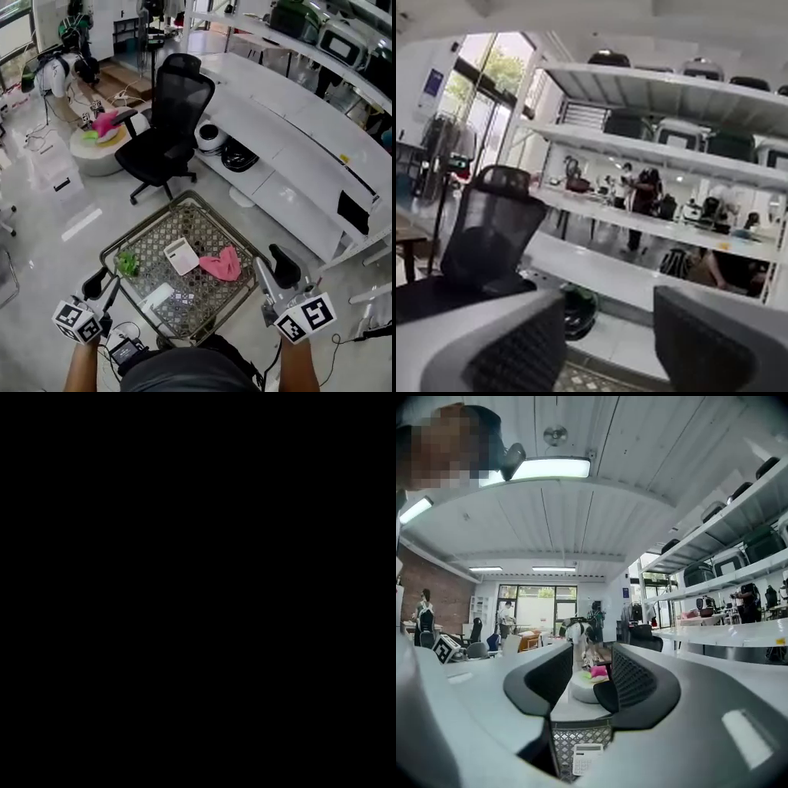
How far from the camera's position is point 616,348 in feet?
4.808

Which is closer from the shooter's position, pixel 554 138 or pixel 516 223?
pixel 516 223

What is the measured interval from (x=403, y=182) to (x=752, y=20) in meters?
4.972

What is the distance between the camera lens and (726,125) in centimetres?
172.5

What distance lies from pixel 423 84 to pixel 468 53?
59.23 inches

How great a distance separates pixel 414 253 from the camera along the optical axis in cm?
215.3

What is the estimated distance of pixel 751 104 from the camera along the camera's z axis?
124.7cm

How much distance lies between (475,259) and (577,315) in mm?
727

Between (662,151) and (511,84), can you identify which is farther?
(511,84)

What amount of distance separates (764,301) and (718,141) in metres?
1.253

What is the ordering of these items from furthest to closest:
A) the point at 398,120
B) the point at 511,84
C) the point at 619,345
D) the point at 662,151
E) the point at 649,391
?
the point at 511,84 → the point at 398,120 → the point at 619,345 → the point at 662,151 → the point at 649,391

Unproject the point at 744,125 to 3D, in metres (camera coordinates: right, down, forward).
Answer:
(1.149, -0.518, 1.617)

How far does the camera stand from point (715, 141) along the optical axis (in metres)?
1.356

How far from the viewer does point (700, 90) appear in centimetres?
130.2

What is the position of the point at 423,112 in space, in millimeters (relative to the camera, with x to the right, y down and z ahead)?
(-3090, -1448, 3883)

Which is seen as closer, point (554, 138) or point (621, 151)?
point (621, 151)

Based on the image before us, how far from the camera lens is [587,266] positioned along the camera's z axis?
1.609 m

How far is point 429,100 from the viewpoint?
155.11 inches

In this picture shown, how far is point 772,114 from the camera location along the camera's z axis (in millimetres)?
1258

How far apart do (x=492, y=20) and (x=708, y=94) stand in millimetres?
2626

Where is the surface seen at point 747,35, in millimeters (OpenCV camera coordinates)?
(1337, -1369, 1627)

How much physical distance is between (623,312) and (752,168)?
144.5 centimetres

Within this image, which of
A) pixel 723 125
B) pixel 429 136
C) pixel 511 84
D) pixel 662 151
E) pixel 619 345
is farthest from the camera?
pixel 511 84
